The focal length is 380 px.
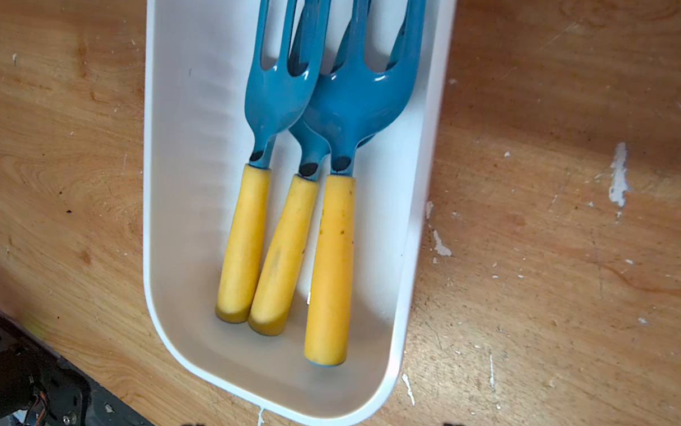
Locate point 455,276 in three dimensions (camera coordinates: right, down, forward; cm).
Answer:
(6.6, 3.4, 21.9)

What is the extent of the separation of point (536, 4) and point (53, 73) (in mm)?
400

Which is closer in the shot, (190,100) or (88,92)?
(190,100)

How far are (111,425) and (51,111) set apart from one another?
11.69 inches

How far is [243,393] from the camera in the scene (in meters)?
0.205

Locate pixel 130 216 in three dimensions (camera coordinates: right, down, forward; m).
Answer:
(-0.186, 0.003, 0.328)

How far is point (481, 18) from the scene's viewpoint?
0.670 feet

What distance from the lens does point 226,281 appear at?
0.248 meters

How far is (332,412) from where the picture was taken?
18.6 cm

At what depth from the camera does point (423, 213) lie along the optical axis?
0.519ft

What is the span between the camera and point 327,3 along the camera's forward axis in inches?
8.21

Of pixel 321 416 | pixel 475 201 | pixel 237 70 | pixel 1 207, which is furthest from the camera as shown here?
pixel 1 207

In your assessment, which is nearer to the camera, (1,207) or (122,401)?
(122,401)

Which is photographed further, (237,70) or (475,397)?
(237,70)

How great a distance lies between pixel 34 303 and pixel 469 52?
483 millimetres

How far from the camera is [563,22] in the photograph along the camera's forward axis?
0.190 metres

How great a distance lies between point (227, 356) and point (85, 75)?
272mm

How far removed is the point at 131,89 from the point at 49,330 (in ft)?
0.887

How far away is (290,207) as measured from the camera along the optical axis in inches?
9.21

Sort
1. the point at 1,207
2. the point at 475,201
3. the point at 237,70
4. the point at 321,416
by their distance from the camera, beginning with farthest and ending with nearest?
the point at 1,207 > the point at 237,70 > the point at 475,201 > the point at 321,416

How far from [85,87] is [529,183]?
36.5cm

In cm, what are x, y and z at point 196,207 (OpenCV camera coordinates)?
(-9.8, -0.3, 25.2)

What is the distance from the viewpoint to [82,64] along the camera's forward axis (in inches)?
13.22
